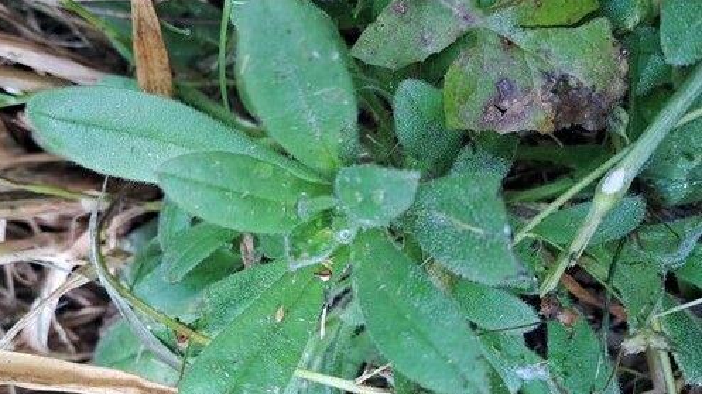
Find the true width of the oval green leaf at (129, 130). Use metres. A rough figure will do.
0.02 metres or so.
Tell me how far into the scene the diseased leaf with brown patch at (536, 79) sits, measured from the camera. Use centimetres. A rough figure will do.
Around 32 centimetres.
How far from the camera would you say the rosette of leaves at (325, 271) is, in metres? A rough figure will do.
0.32 metres or so.
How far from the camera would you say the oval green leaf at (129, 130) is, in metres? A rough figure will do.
Around 0.32 metres.
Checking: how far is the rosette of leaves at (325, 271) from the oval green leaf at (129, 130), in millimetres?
It comes to 55 millimetres.
